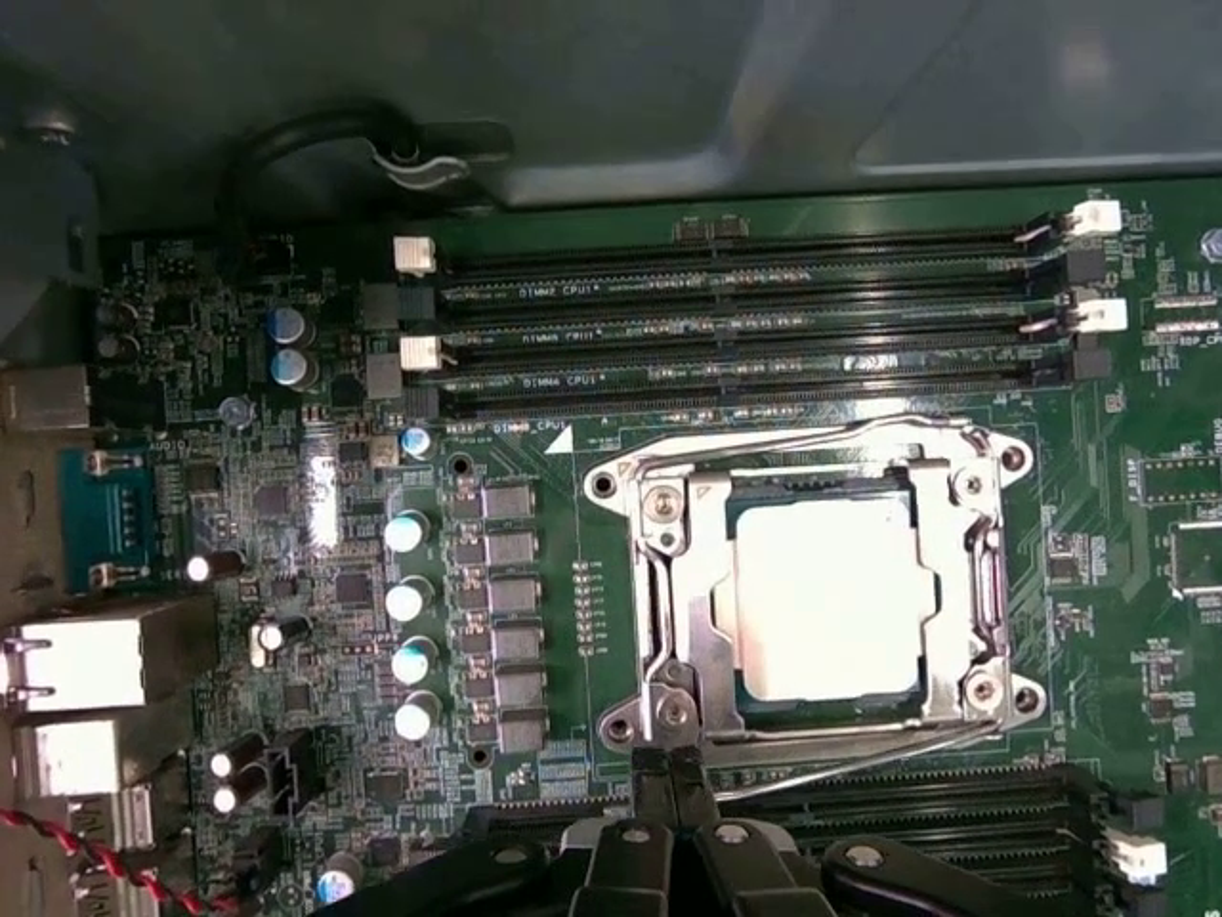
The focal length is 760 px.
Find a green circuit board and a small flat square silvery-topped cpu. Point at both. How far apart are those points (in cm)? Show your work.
Green circuit board: at (575, 633), depth ~ 17.1 cm
Small flat square silvery-topped cpu: at (825, 598), depth ~ 16.4 cm
Offset in the image plane ~ 5.5 cm
Depth offset = 17.1 - 16.4 = 0.7 cm
Straight-line distance = sqrt(offset in the image plane**2 + depth offset**2) = sqrt(5.5**2 + 0.7**2) = 5.5 cm
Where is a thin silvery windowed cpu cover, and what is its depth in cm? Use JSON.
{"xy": [949, 583], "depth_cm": 16.6}
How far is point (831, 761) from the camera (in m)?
0.171
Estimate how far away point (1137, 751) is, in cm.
17.4
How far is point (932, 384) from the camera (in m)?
0.171
